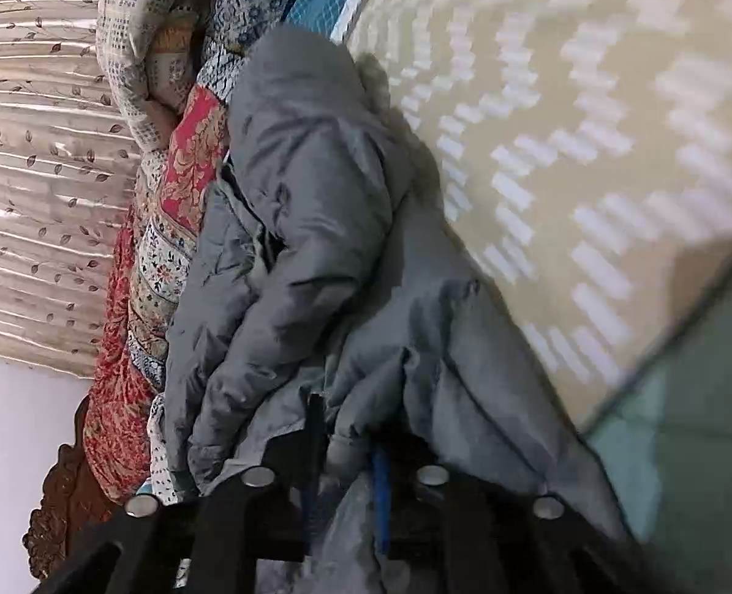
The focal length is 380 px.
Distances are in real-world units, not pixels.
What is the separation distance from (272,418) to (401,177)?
3.86 inches

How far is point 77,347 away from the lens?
52.98 inches

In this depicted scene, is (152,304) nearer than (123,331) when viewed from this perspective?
Yes

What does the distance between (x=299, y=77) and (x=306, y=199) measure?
69 mm

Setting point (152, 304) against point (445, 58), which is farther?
point (152, 304)

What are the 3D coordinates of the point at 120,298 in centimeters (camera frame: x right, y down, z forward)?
(-81.5, -0.3, 107.0)

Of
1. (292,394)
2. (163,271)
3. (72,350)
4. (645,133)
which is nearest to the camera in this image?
(645,133)

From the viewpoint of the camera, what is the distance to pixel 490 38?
0.327 feet

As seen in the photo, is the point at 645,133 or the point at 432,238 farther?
the point at 432,238

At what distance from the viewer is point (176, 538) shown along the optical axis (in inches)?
2.35

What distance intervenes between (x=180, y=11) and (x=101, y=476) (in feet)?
4.77

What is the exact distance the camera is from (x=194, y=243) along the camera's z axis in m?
0.63

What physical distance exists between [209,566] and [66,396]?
1.90 m

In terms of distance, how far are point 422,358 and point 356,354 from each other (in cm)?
2.3

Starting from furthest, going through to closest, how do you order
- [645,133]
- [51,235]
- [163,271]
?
[51,235]
[163,271]
[645,133]

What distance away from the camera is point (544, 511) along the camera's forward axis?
62mm

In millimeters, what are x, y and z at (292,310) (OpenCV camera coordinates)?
(-23, 4, 115)

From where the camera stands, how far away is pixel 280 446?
9.2cm

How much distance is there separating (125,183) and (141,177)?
274mm

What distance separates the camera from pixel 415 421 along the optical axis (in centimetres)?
9.8

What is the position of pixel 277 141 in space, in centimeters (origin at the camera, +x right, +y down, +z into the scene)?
(-3.3, -6.0, 13.4)

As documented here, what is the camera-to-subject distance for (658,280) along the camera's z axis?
5.6 cm

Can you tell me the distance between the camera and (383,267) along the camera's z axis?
121 millimetres
